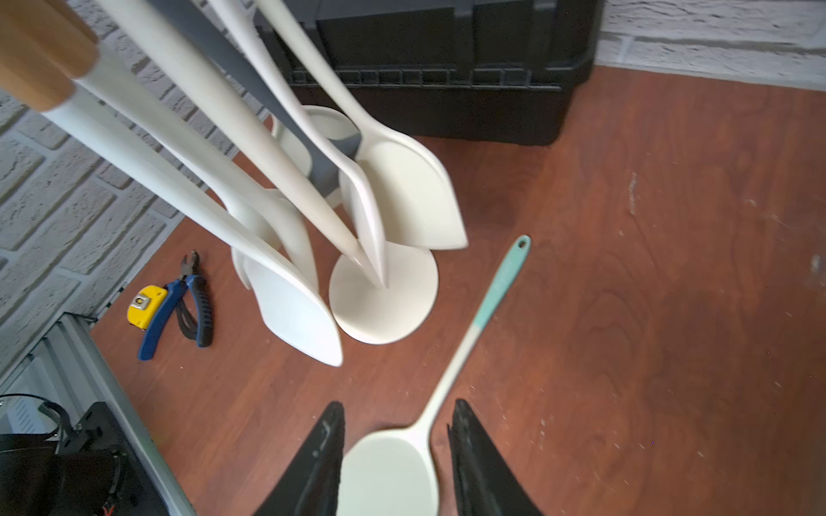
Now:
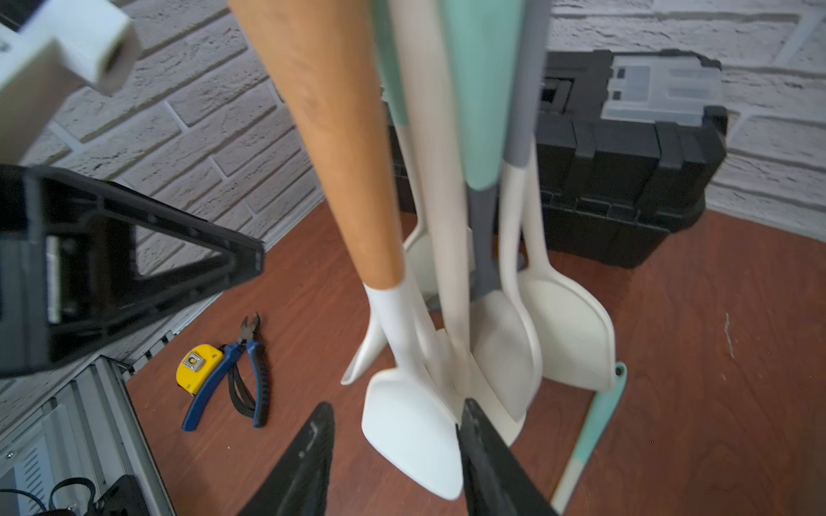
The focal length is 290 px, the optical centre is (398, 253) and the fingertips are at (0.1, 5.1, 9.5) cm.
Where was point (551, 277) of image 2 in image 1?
[384, 135]
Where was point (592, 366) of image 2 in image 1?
[443, 223]
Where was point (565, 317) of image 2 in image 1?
[409, 177]
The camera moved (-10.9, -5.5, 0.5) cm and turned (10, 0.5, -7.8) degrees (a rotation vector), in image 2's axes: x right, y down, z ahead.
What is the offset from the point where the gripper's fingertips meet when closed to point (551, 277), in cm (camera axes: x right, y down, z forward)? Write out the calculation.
Same point in image 1: (384, 135)
Lens distortion: small
With the camera's turn undone = (384, 135) rotated by (-10, -0.5, 7.8) degrees = (394, 190)
Disparity in x = 394 - 551 = -157 px
Pixels from centre = 394 - 398 = -4 px
Depth = (focal length × move right - pixels from centre × move ahead) / disparity = (290 × (-10.9) - (-4) × 0.5) / (-157) = (-3161 - (-2)) / (-157) = -3159 / (-157) = 20.1 cm
Right of the camera ≈ 10.6 cm
Down from the camera ≈ 1.5 cm
From the fingertips = (right, down, depth) - fingertips = (10.6, 1.5, 20.1) - (0.1, 5.1, 9.5) = (10.5, -3.6, 10.6) cm
Is that point where the fingertips would close? no
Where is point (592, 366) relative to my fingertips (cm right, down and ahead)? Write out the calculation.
Same point in image 1: (443, 223)
Lens distortion: small
With the camera's turn undone = (443, 223) rotated by (-10, -0.5, 7.8) degrees = (441, 280)
Disparity in x = 441 - 592 = -151 px
Pixels from centre = 441 - 398 = 43 px
Depth = (focal length × move right - pixels from centre × move ahead) / disparity = (290 × (-10.9) - 43 × 0.5) / (-151) = (-3161 - 21.5) / (-151) = -3182.5 / (-151) = 21.1 cm
Right of the camera ≈ 14.2 cm
Down from the camera ≈ 7.7 cm
From the fingertips = (right, down, depth) - fingertips = (14.2, 7.7, 21.1) - (0.1, 5.1, 9.5) = (14.1, 2.6, 11.6) cm
Is that point where the fingertips would close? no
